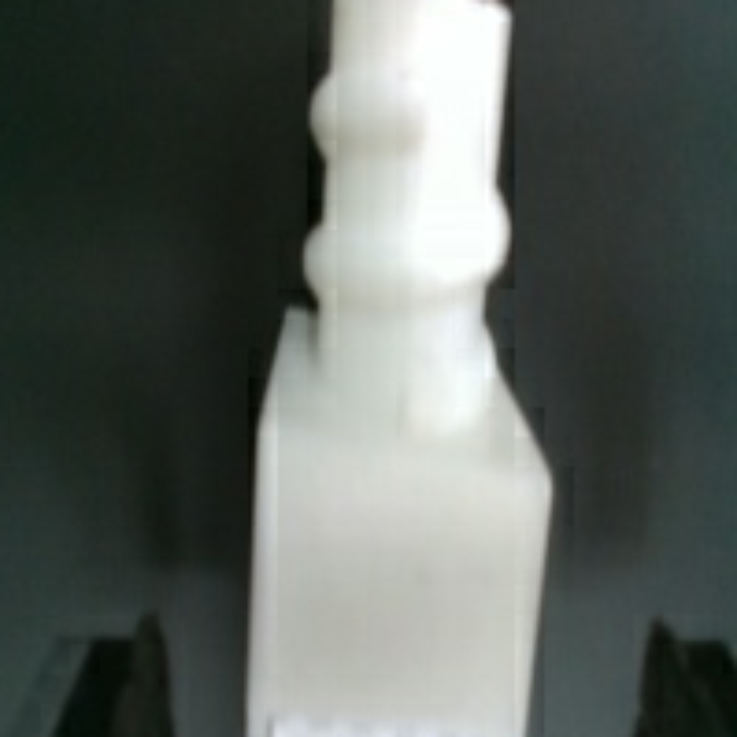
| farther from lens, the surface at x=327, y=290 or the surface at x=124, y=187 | the surface at x=124, y=187 |
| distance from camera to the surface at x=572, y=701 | 3.8 inches |
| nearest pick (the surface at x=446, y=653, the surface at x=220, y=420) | the surface at x=446, y=653 |
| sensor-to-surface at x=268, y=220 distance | 3.3 inches |
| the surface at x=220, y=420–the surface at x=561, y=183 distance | 2.1 inches |
